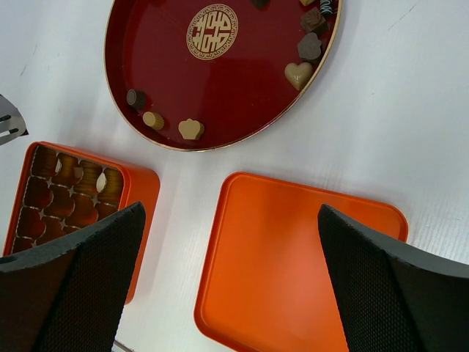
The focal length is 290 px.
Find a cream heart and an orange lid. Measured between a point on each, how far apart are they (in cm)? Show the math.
Cream heart: pixel (298, 75), depth ≈ 29.1 cm
Orange lid: pixel (266, 298), depth ≈ 30.0 cm
Difference across the image ≈ 23.4 cm
Depth difference = 30.0 − 29.1 = 0.9 cm
Total distance = √(difference across the image² + depth difference²) = √(23.4² + 0.9²) = 23.4 cm
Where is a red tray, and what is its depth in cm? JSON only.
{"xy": [237, 92], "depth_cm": 32.8}
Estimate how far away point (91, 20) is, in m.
0.43
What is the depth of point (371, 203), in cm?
26.3
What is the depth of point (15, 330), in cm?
6.6
